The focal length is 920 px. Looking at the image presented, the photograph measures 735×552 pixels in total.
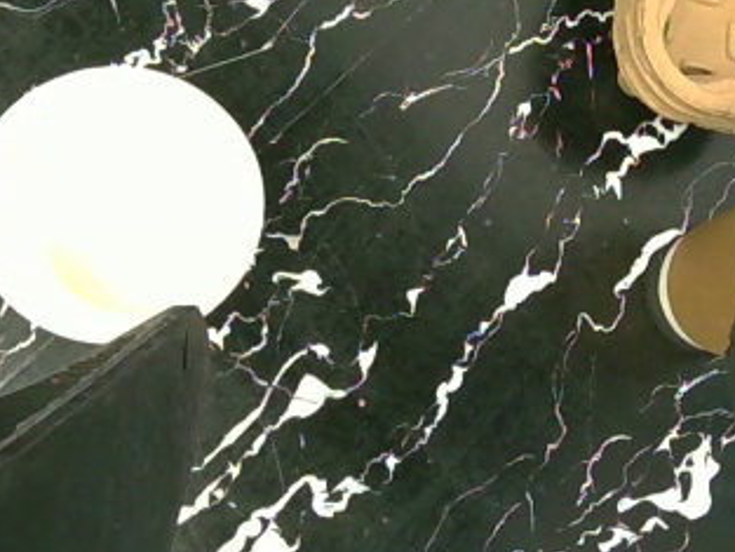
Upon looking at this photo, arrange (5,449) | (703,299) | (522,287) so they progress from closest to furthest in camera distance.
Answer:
1. (5,449)
2. (703,299)
3. (522,287)

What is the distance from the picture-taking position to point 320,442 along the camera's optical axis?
1.303ft

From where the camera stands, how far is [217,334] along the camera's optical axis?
392 millimetres

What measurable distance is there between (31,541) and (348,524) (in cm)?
31.1

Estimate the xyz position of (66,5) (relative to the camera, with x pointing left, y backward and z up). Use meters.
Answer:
(0.124, -0.390, 0.113)

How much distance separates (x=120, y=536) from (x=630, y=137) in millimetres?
373

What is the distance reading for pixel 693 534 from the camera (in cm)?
42.9

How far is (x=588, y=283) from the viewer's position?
16.89 inches

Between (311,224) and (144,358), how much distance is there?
0.916 ft

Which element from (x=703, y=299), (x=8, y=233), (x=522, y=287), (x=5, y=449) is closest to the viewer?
(x=5, y=449)

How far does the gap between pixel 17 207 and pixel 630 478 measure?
28.8cm

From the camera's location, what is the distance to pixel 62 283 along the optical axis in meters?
0.298

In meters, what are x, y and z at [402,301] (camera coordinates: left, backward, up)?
(-0.016, -0.410, -0.011)

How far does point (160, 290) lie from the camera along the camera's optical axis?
30.8cm

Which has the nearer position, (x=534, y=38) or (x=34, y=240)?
(x=34, y=240)

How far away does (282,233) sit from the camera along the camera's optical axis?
40.1 centimetres

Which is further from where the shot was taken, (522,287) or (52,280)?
(522,287)

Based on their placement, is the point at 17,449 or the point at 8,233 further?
the point at 8,233

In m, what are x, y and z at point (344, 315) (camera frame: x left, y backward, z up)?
(0.009, -0.403, -0.017)

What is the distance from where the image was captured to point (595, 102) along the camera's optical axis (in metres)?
0.438

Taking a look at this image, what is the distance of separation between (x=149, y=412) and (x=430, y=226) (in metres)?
0.296

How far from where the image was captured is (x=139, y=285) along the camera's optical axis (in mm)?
308

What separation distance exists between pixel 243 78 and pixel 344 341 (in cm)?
12.2
